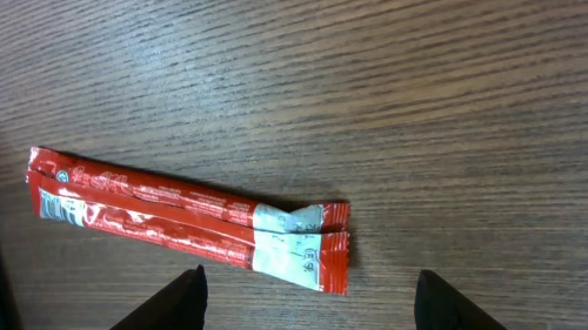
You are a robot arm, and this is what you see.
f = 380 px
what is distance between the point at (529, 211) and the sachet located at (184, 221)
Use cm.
Roughly 12.2 cm.

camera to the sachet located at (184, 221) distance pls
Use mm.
Roughly 152 mm.

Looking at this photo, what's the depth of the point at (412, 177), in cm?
Roughly 12.6 cm.

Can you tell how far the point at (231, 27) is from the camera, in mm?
Roughly 137 mm.

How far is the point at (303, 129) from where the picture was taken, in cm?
Roughly 13.6 cm.

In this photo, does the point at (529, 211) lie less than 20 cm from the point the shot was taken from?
Yes.

